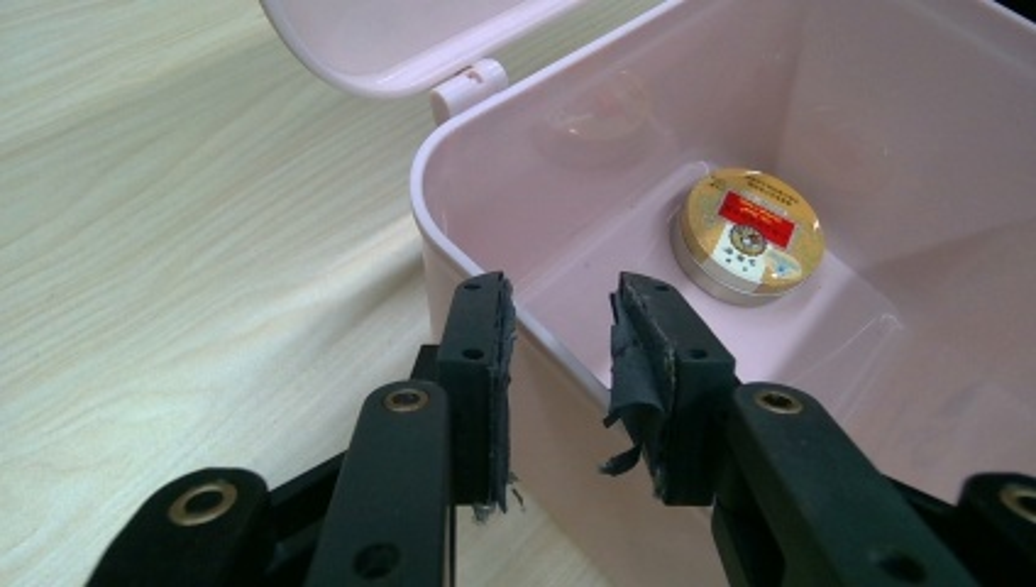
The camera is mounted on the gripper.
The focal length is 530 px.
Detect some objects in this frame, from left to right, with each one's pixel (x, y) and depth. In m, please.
- round gold tin: [741, 236], 0.254 m
- pink plastic box: [910, 128], 0.225 m

